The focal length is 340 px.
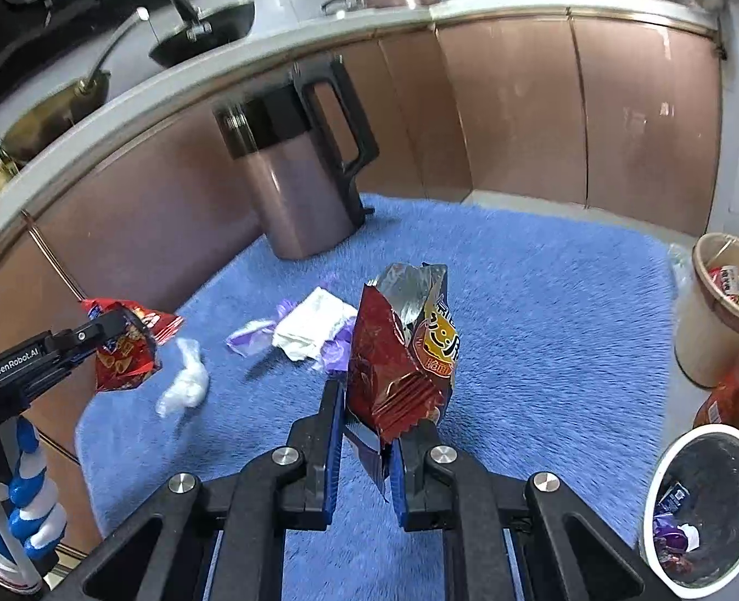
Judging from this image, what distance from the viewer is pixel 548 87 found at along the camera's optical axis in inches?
29.59

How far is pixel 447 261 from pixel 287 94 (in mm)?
274

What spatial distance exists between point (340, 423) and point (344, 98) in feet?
1.239

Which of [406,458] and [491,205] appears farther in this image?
[491,205]

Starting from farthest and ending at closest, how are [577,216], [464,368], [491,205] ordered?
[491,205]
[577,216]
[464,368]

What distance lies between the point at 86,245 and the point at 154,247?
124mm

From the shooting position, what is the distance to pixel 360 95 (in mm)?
710

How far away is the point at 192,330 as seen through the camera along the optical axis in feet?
1.383

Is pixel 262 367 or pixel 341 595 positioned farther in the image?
pixel 262 367

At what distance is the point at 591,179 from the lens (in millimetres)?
866

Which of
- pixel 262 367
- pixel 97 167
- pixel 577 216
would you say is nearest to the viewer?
pixel 262 367

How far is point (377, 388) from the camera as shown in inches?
3.70

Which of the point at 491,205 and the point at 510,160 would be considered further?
the point at 491,205

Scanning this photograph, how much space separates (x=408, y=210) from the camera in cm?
47.4

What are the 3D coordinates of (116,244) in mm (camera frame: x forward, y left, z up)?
(425, 404, 92)

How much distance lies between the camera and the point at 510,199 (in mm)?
1134

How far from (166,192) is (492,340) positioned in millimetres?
528

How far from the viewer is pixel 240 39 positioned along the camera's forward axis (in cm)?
66.9

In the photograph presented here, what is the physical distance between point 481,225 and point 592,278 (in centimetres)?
15.9

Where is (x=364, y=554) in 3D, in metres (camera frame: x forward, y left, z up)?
(0.172, 0.002, -0.162)

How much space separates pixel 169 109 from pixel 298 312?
1.392 ft

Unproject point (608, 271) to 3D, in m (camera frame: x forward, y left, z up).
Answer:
(0.276, -0.239, 0.030)

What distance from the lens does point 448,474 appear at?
0.069 metres
